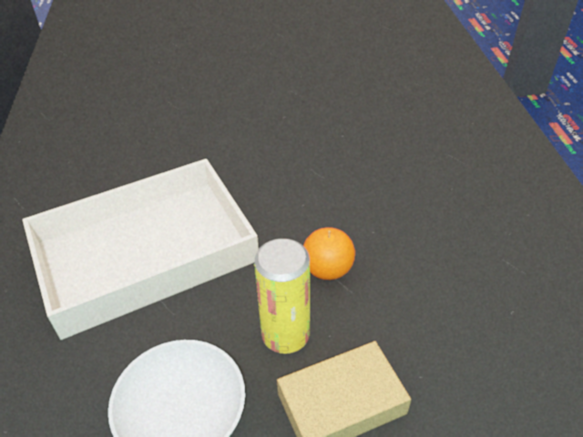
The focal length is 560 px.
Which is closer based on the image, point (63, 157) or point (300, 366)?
point (300, 366)

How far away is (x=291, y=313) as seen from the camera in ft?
1.841

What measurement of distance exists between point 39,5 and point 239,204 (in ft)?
8.108

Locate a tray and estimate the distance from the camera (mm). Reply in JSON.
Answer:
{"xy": [137, 246], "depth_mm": 729}

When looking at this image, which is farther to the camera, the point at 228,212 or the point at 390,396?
the point at 228,212

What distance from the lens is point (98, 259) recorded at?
28.09 inches

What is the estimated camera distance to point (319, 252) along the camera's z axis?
651mm

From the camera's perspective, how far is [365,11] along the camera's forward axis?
3.920 ft

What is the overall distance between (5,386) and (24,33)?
129.6 cm

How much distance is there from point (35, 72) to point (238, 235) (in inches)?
23.06

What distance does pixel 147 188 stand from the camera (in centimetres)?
76.3

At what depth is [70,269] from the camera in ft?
2.309

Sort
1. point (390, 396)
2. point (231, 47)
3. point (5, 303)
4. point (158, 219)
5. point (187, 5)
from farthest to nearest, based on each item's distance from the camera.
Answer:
point (187, 5)
point (231, 47)
point (158, 219)
point (5, 303)
point (390, 396)

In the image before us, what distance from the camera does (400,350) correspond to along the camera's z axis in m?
0.616

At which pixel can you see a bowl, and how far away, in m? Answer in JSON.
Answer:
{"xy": [178, 393], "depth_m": 0.581}

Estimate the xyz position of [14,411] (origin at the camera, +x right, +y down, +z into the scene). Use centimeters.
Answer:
(-28.3, 19.7, 57.6)

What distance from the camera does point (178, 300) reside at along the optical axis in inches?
26.37

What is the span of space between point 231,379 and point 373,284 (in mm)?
211

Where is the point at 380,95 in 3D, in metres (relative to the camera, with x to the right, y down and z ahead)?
(0.153, -0.212, 0.970)
